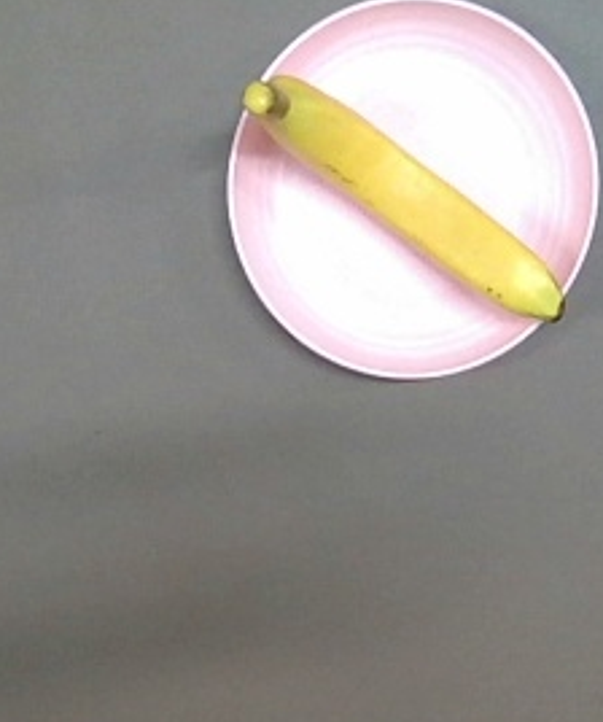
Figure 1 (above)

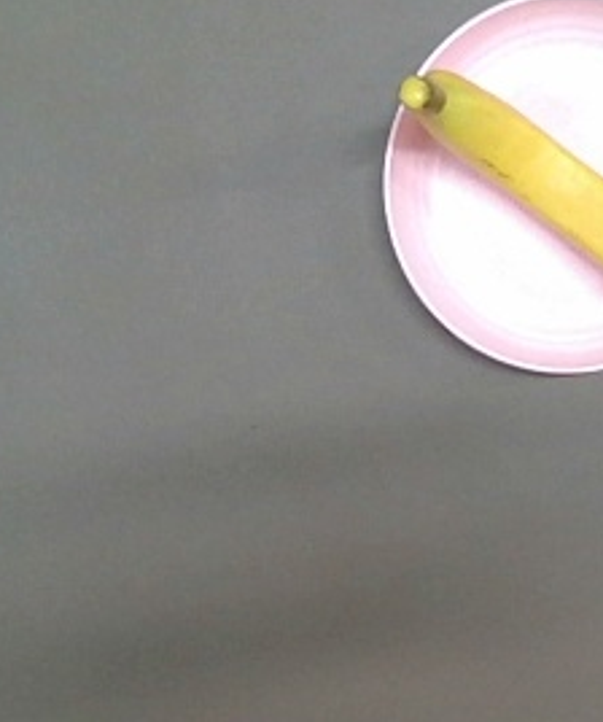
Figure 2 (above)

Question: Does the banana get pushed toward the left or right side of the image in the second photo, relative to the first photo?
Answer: right

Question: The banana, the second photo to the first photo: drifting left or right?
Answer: left

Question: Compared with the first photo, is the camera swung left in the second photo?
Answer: yes

